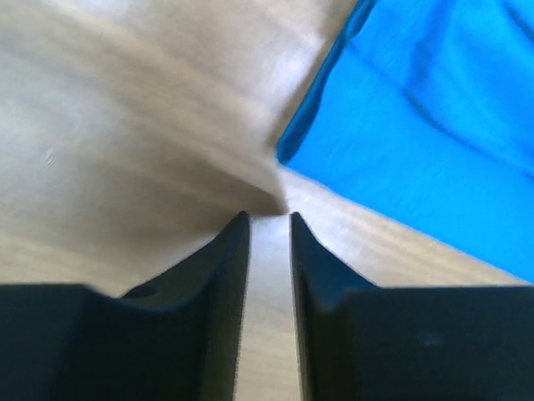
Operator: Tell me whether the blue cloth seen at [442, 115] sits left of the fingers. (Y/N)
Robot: N
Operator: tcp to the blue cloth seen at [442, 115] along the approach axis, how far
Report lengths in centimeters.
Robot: about 3.0 cm
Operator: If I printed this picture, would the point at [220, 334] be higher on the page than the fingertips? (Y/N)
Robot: N
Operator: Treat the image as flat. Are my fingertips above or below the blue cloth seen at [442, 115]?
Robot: below
